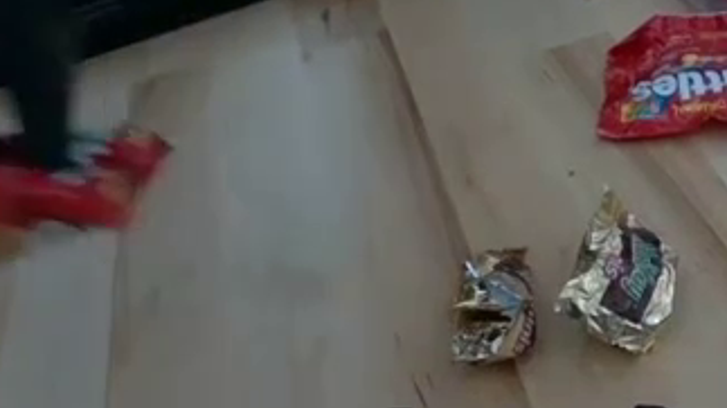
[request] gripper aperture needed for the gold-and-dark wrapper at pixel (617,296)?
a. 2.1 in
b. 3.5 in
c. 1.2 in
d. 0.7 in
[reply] c.
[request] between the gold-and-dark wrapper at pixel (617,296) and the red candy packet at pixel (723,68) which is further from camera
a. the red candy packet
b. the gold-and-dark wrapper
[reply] a.
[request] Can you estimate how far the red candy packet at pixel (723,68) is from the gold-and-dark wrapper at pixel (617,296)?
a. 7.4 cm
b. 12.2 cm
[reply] b.
